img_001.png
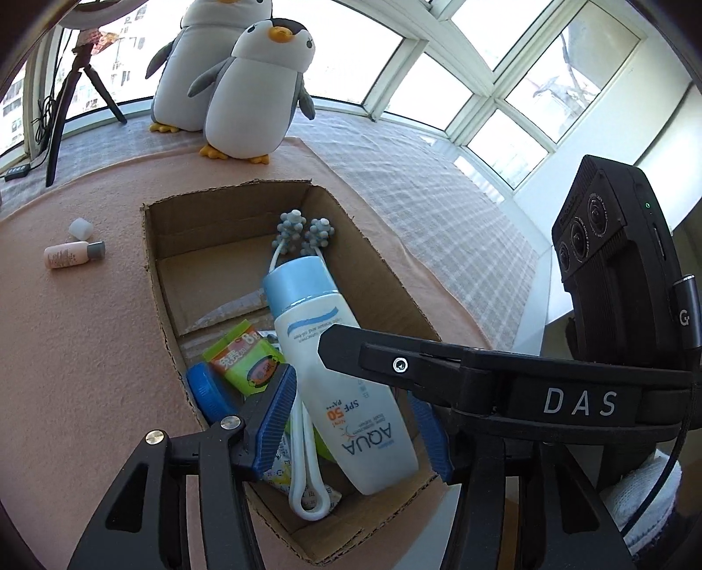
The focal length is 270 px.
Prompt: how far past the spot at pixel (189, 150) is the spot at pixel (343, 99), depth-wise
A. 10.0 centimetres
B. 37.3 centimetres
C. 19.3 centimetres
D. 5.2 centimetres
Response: B

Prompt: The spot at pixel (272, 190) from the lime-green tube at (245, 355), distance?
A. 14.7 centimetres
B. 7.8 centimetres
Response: A

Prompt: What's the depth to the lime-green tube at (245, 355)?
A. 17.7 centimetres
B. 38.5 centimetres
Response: A

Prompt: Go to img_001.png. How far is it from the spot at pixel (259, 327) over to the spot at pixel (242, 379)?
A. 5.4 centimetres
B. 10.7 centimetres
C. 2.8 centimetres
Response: A

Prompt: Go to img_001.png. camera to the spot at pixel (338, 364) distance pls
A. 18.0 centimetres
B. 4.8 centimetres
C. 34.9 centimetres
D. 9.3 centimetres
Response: D

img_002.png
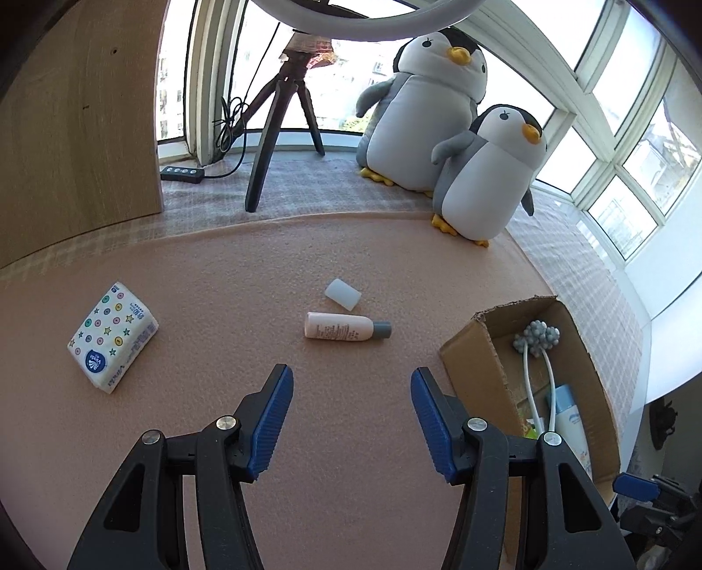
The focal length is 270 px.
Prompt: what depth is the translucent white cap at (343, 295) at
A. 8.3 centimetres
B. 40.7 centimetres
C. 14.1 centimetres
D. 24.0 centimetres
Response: D

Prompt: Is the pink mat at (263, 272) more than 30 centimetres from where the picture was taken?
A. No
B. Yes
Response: A

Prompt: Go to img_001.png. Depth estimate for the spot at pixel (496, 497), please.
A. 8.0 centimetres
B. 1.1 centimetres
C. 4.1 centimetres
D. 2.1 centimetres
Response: C

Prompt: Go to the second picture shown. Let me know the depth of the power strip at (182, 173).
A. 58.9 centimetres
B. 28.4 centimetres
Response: B

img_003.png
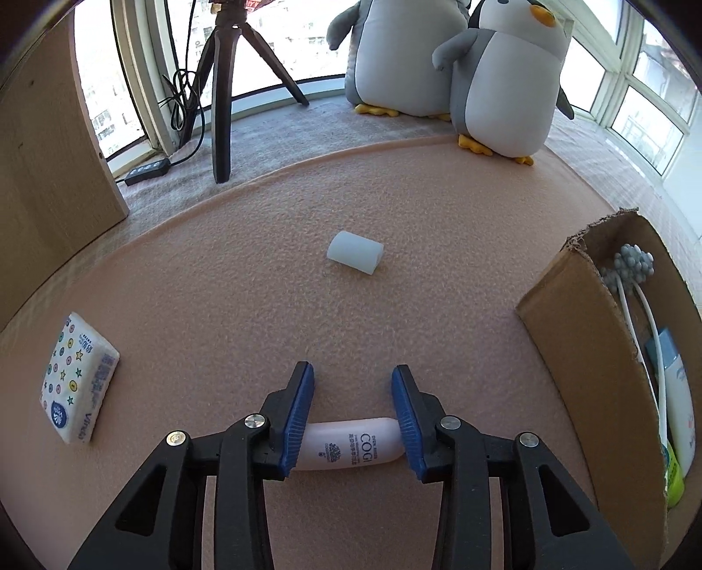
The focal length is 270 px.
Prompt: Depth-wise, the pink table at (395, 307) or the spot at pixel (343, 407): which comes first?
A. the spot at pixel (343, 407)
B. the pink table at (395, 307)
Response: A

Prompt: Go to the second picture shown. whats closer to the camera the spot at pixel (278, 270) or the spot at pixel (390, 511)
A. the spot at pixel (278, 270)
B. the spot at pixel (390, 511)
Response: B

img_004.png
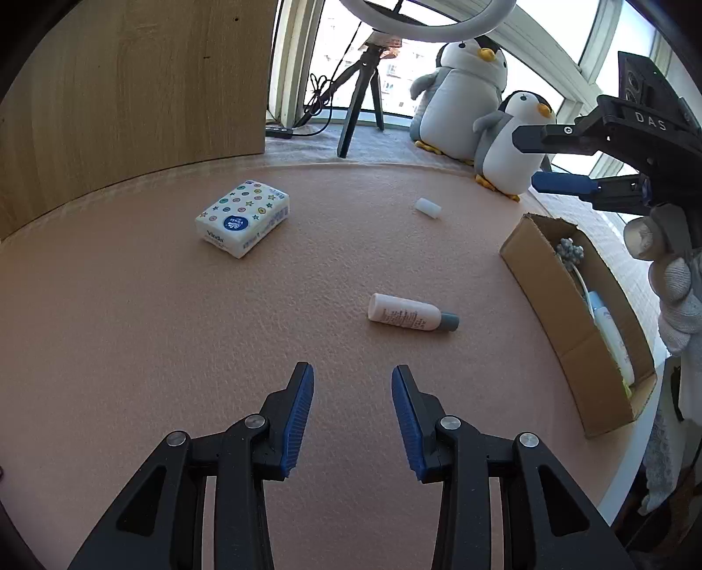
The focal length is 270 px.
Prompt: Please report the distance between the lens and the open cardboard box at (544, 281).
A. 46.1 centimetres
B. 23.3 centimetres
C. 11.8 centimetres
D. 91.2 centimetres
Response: B

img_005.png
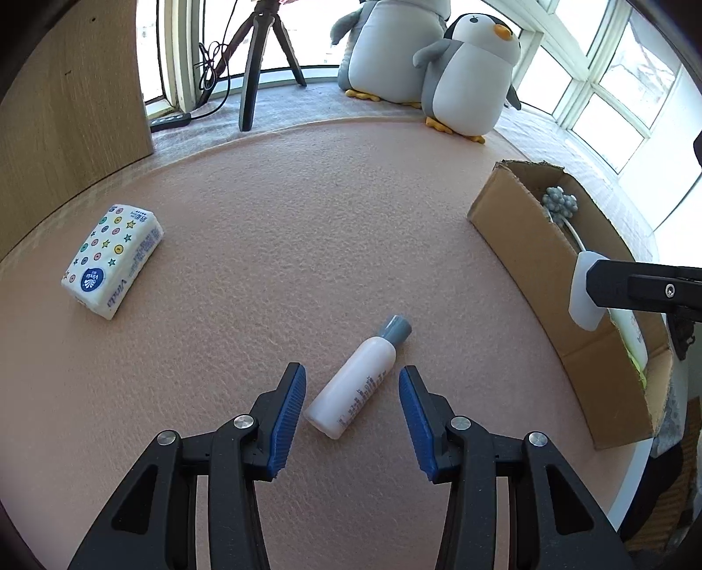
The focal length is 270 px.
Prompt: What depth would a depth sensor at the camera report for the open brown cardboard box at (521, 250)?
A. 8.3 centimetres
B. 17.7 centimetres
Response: B

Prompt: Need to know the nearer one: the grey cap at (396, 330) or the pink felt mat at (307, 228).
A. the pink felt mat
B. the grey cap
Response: B

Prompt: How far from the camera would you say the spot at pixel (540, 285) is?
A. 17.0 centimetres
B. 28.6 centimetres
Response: A

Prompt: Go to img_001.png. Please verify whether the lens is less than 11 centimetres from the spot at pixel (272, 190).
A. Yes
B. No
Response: B

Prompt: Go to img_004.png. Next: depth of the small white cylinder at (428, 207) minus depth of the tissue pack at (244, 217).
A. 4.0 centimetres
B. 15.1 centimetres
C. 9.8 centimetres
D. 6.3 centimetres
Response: C

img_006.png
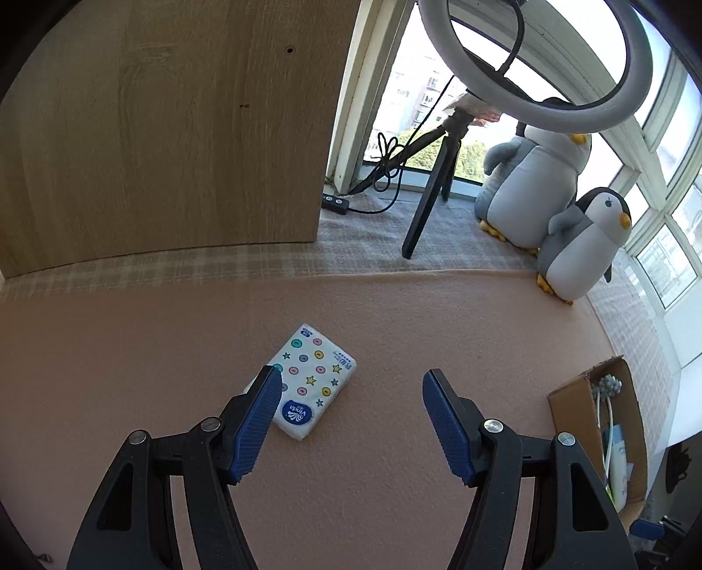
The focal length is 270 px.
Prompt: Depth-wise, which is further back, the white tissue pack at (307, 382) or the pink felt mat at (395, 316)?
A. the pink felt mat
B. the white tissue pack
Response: A

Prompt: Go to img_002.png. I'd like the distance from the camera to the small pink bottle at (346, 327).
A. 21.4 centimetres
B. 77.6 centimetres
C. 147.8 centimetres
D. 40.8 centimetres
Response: A

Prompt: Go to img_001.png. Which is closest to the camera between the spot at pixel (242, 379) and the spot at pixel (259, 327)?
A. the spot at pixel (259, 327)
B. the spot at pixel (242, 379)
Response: B

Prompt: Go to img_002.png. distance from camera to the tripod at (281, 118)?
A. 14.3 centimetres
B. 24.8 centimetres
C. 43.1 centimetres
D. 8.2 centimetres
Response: B

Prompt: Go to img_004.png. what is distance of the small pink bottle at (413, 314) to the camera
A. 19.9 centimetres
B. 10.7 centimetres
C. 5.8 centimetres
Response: A

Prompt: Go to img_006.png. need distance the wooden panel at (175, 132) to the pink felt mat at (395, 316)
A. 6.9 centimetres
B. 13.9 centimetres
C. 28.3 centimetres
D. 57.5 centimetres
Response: C

